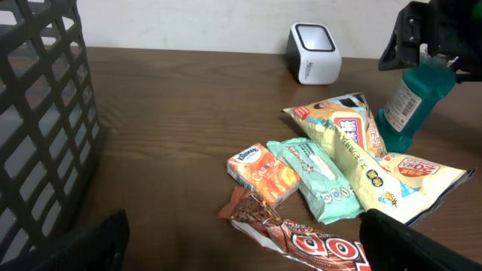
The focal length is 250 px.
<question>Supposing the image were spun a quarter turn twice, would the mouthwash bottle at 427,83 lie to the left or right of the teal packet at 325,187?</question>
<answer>Left</answer>
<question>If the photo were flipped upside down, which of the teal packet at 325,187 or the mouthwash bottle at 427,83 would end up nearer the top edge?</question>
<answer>The teal packet</answer>
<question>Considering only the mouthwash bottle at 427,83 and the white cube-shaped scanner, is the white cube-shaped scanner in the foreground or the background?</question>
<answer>The background</answer>
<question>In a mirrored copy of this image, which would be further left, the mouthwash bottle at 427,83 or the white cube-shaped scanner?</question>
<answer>The mouthwash bottle</answer>
